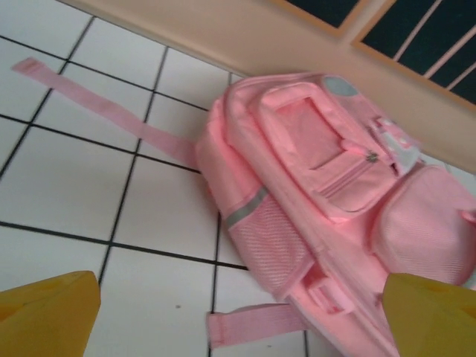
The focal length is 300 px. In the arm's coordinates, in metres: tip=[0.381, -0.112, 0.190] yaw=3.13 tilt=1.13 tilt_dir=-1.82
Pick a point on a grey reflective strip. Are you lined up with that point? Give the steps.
Grey reflective strip: pixel (242, 212)
Going straight down, the gripper lands at: (136, 344)
Offset right in the picture: about 0.066 m
Offset up in the picture: about 0.106 m
Picture right, in the arm's axes = (cos(yaw), sin(yaw)) = (cos(3.13), sin(3.13)) = (-1.000, 0.012)
Picture up, in the arm's axes = (-sin(yaw), cos(yaw)) = (-0.012, -1.000)
Move = offset right * picture right + offset up * picture up = 0.066 * (-1.000, 0.012) + 0.106 * (-0.012, -1.000) = (-0.067, -0.105) m
Target = tip + move = (0.381, -0.112) + (-0.067, -0.105) = (0.314, -0.217) m
Length of the move = sqrt((-0.067)^2 + (-0.105)^2) = 0.125 m
Lined up (within 0.02 m)? 0.125 >= 0.02, so no
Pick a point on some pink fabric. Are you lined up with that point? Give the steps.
Pink fabric: pixel (250, 323)
Going straight down, the gripper lands at: (136, 344)
Offset right in the picture: about 0.100 m
Offset up in the picture: about 0.021 m
Picture right, in the arm's axes = (cos(yaw), sin(yaw)) = (cos(3.13), sin(3.13)) = (-1.000, 0.012)
Picture up, in the arm's axes = (-sin(yaw), cos(yaw)) = (-0.012, -1.000)
Move = offset right * picture right + offset up * picture up = 0.100 * (-1.000, 0.012) + 0.021 * (-0.012, -1.000) = (-0.100, -0.020) m
Target = tip + move = (0.381, -0.112) + (-0.100, -0.020) = (0.281, -0.132) m
Length of the move = sqrt((-0.100)^2 + (-0.020)^2) = 0.102 m
Lined up (within 0.02 m)? 0.102 >= 0.02, so no
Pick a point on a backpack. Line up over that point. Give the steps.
Backpack: pixel (331, 204)
Going straight down, the gripper lands at: (136, 344)
Offset right in the picture: about 0.134 m
Offset up in the picture: about 0.109 m
Picture right, in the arm's axes = (cos(yaw), sin(yaw)) = (cos(3.13), sin(3.13)) = (-1.000, 0.012)
Picture up, in the arm's axes = (-sin(yaw), cos(yaw)) = (-0.012, -1.000)
Move = offset right * picture right + offset up * picture up = 0.134 * (-1.000, 0.012) + 0.109 * (-0.012, -1.000) = (-0.135, -0.107) m
Target = tip + move = (0.381, -0.112) + (-0.135, -0.107) = (0.246, -0.219) m
Length of the move = sqrt((-0.135)^2 + (-0.107)^2) = 0.172 m
Lined up already (within 0.02 m)? 0.172 >= 0.02, so no
